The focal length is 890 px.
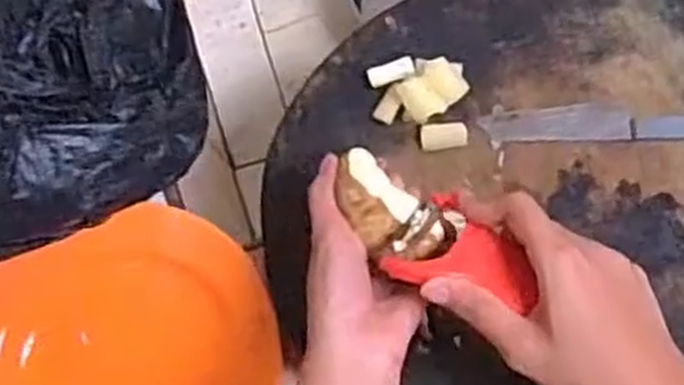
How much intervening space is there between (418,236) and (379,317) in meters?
0.048

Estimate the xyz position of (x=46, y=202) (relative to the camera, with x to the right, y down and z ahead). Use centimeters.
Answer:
(-18.0, 0.6, 58.1)

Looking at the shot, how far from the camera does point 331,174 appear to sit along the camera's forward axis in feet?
1.634

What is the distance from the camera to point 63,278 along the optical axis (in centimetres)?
63.4

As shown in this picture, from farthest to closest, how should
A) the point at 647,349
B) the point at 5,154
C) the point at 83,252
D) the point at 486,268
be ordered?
the point at 83,252 → the point at 5,154 → the point at 486,268 → the point at 647,349

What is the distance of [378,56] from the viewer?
604 mm

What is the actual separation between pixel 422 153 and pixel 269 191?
10.4 cm

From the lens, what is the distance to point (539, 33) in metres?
0.603

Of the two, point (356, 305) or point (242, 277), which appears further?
point (242, 277)

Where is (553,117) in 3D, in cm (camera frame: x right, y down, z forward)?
(14.1, -5.0, 58.1)

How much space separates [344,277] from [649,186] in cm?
22.7

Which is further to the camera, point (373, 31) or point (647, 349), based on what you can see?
point (373, 31)

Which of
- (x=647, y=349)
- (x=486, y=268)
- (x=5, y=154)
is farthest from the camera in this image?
(x=5, y=154)

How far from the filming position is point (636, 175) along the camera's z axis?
0.561m

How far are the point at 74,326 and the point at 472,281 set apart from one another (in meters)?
0.316

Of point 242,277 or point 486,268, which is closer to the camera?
point 486,268

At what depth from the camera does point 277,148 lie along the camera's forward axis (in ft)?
2.001

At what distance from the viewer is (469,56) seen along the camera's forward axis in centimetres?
60.3

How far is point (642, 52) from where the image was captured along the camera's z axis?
0.583 m

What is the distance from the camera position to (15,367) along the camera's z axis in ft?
2.044

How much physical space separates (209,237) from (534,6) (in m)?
0.276

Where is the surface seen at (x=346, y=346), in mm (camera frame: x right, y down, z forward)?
(3, 76, 446)
